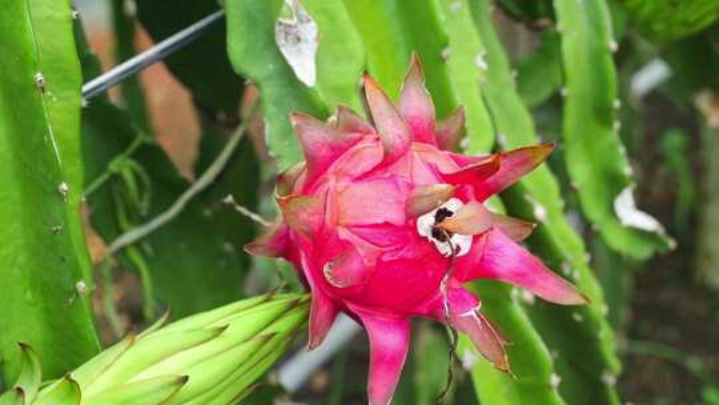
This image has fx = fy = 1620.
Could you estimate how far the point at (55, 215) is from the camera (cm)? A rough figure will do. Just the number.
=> 66
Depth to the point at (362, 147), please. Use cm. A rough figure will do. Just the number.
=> 63
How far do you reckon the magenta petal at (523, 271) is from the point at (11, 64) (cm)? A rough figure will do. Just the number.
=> 22
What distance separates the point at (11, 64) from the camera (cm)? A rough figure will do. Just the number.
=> 65
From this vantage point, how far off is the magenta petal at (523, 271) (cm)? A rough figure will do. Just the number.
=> 62
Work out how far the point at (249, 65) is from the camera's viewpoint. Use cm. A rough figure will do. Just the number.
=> 71
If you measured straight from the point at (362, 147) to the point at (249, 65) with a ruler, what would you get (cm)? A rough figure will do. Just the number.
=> 11
